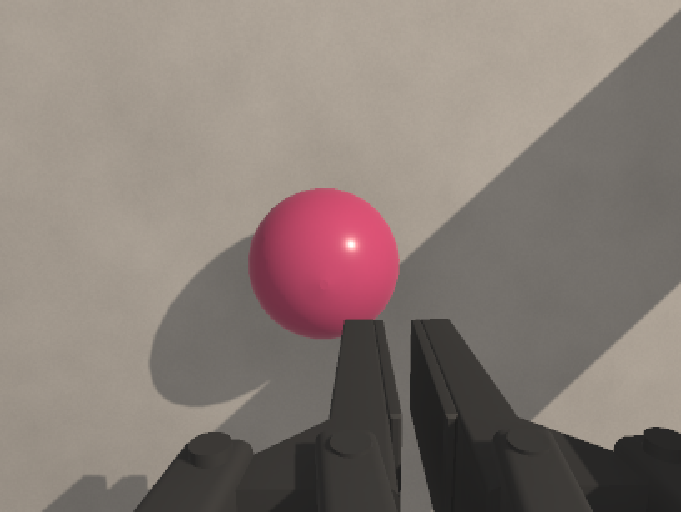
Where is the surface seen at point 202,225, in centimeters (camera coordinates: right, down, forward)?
(-4.4, -1.0, 17.3)

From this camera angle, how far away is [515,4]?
160 mm

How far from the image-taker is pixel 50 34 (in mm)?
159

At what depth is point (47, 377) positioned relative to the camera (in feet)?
0.602

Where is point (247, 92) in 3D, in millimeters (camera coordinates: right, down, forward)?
(-28, -50, 164)

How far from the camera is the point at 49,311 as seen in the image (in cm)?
17.8

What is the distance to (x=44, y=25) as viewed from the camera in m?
0.158

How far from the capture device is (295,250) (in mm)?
135

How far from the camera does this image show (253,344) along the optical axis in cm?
18.3

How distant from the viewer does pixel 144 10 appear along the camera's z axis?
15.8 centimetres
